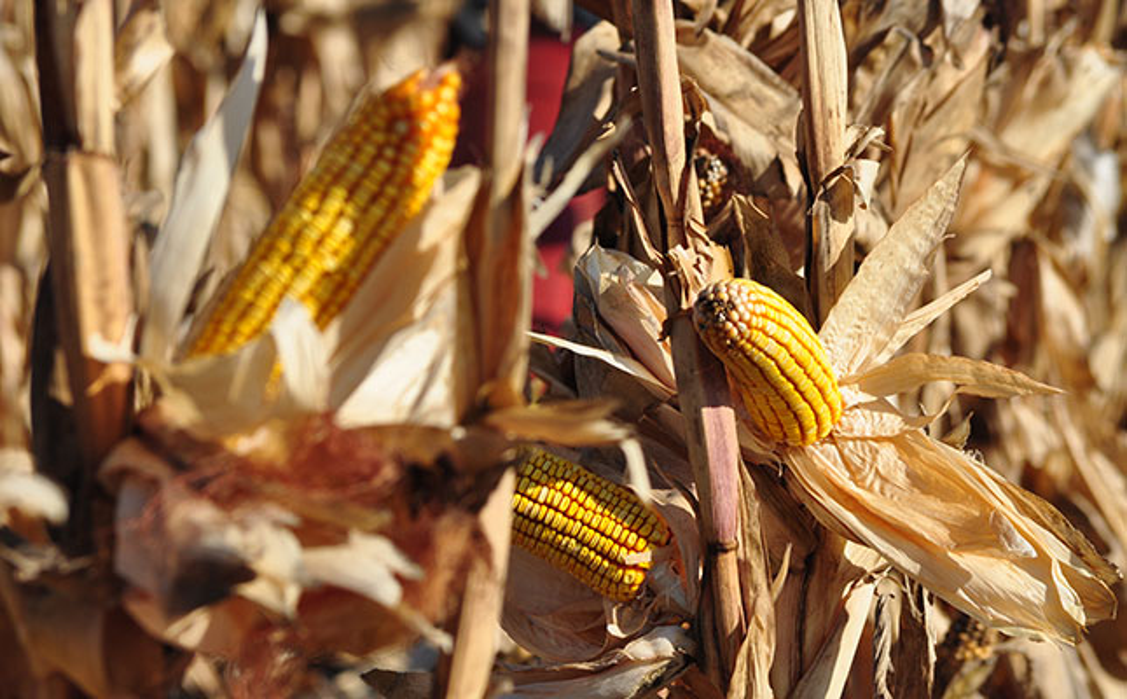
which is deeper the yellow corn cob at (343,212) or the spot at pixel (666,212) the spot at pixel (666,212)
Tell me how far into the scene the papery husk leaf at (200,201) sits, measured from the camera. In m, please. roughly 0.758 m
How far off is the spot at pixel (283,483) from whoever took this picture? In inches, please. roughly 27.9 in
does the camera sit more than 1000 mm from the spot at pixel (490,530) no
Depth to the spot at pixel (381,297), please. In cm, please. roughly 75.7 cm
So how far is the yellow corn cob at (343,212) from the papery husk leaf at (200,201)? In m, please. roughly 0.062 m
